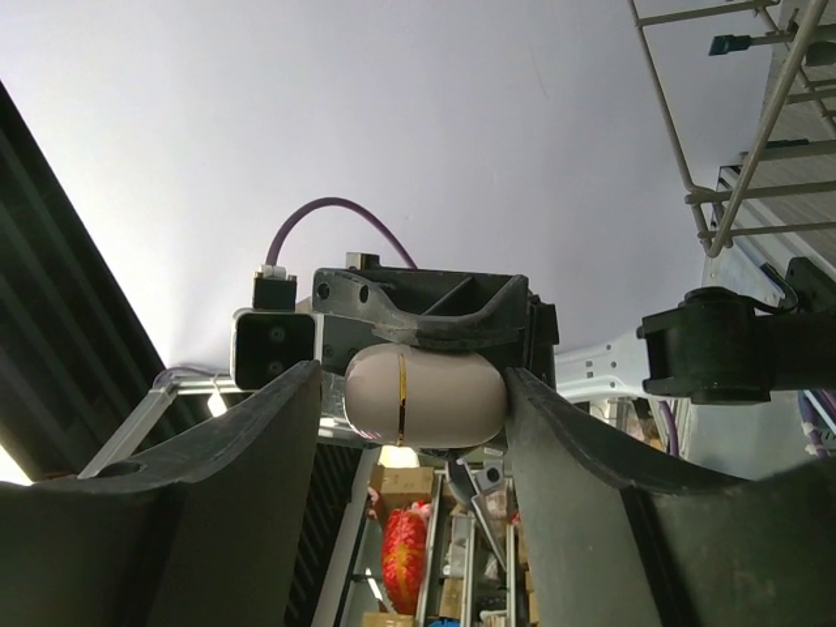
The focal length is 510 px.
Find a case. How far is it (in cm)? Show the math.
Pixel: (444, 399)
Edge pixels: (418, 450), (431, 351)
Size in pixels = √((431 - 418)² + (450 - 351)²) = 100 px
Physical size ≈ 2.6 cm
Distance from the camera = focal length · physical size / size in pixels = 510 · 2.6 / 100 = 13.3 cm
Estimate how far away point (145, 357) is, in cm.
245.3
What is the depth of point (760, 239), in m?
0.54
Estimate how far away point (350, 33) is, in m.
0.59
